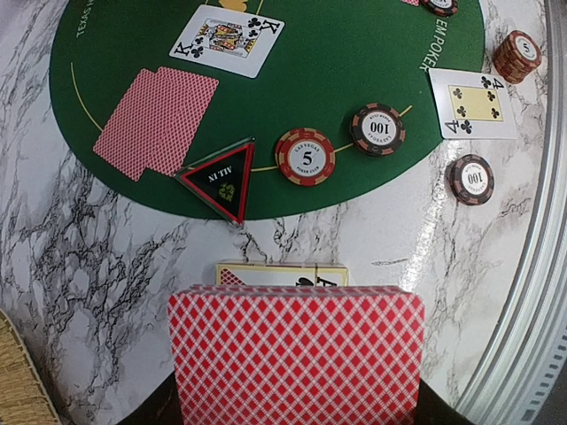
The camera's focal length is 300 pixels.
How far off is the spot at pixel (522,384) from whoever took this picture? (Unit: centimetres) 20.4cm
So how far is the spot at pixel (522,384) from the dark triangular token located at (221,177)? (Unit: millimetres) 346mm
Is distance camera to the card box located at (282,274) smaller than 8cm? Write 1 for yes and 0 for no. 0
